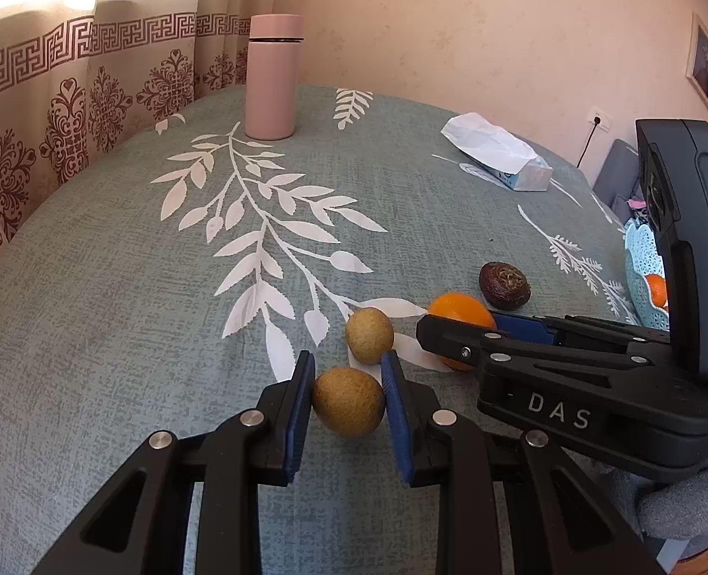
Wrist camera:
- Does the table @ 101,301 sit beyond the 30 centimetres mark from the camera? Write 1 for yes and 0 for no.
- 0
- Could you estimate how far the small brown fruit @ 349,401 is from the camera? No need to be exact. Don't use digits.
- ten centimetres
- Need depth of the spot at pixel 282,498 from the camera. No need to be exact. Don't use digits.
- ten centimetres
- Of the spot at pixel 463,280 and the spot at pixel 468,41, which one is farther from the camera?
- the spot at pixel 468,41
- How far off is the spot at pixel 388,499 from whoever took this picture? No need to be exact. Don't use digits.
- eleven centimetres
